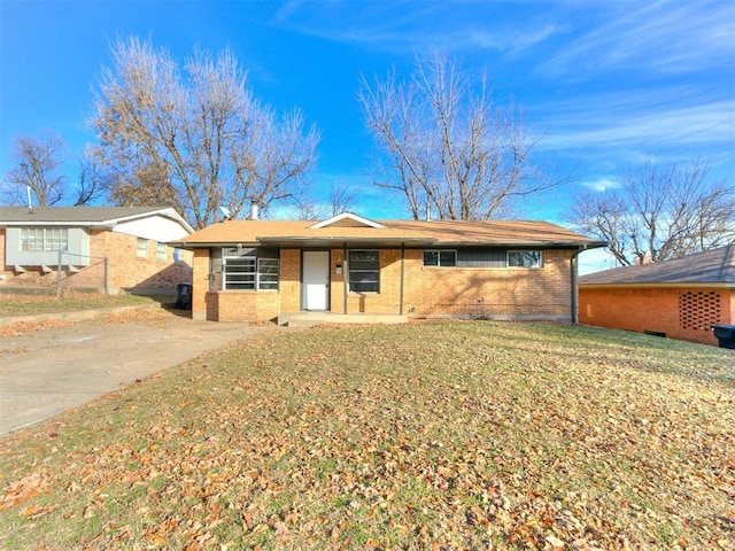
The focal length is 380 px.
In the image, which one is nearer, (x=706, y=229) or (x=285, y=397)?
(x=285, y=397)

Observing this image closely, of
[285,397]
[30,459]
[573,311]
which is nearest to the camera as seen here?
[30,459]

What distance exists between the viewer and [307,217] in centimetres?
2975

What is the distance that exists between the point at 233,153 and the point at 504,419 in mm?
25884

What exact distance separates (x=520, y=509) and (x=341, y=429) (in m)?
1.72

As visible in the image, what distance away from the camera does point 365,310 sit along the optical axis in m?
12.9

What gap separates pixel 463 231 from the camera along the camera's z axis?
1412 cm

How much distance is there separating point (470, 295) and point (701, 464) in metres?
9.81

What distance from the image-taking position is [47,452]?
3.28m

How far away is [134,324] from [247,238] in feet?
14.1

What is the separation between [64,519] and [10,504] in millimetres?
522

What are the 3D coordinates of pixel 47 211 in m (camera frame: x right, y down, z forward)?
(-15.81, -3.15, 18.94)

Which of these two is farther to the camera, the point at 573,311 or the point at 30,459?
the point at 573,311

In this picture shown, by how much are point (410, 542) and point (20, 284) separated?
22.6 m

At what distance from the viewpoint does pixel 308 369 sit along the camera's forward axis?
237 inches

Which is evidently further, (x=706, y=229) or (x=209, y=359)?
(x=706, y=229)

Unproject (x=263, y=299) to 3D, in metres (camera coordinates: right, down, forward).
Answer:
(-3.44, 0.78, 12.68)

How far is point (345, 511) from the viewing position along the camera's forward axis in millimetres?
2467

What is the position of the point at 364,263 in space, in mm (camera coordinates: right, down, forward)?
(-98, -410, 13031)

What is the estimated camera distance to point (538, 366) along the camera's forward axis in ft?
19.8

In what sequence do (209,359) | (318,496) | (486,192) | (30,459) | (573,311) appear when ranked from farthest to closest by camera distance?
(486,192), (573,311), (209,359), (30,459), (318,496)

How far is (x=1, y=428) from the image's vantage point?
3.83 meters

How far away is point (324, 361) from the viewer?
258 inches
